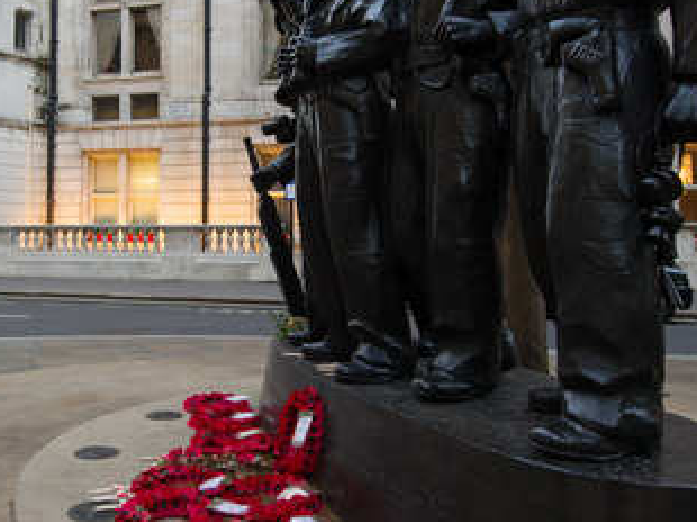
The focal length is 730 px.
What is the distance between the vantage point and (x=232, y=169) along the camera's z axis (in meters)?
19.6

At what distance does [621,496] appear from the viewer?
2157mm

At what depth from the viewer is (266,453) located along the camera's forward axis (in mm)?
3922

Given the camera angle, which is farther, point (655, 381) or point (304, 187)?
point (304, 187)

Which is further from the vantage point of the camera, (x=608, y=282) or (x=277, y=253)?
(x=277, y=253)

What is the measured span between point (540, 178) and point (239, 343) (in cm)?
646

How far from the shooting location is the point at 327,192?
11.7 ft

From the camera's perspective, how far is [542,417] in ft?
9.39

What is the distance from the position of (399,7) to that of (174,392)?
3519 mm

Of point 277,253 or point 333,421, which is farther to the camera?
point 277,253

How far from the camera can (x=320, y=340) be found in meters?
4.16

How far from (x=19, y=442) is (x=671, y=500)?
12.1 feet

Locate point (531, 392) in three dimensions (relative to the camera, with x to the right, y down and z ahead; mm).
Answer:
(668, 493, 2992)

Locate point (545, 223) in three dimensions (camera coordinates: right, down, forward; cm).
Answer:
(67, -14, 273)

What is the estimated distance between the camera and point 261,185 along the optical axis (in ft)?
15.3

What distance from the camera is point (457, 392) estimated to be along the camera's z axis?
3.04 meters

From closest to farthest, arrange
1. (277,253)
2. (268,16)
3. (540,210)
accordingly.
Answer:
(540,210) < (277,253) < (268,16)

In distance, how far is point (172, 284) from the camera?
16.8m

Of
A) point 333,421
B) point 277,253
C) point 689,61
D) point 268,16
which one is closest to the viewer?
point 689,61

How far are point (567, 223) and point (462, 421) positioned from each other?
0.79 meters

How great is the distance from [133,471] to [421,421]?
1.67 m

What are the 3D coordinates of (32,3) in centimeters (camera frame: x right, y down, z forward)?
(-924, -755, 1968)

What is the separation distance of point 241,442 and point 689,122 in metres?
2.67
